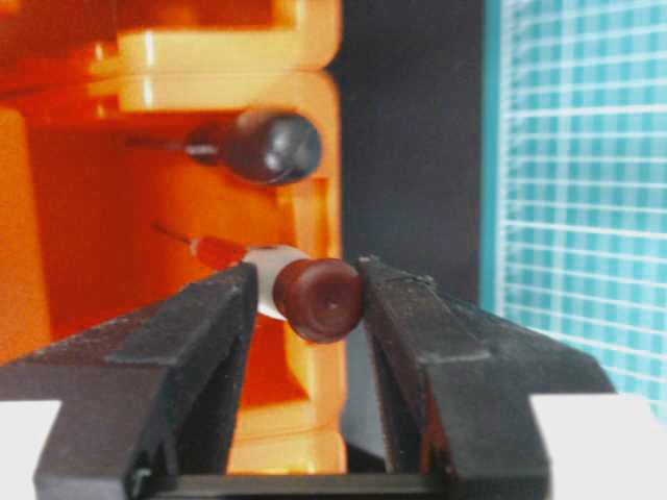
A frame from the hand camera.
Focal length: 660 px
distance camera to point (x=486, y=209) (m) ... 0.336
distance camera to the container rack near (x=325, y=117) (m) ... 0.202
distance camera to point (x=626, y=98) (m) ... 0.280
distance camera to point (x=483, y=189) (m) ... 0.337
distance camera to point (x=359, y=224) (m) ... 0.402
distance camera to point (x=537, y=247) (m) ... 0.318
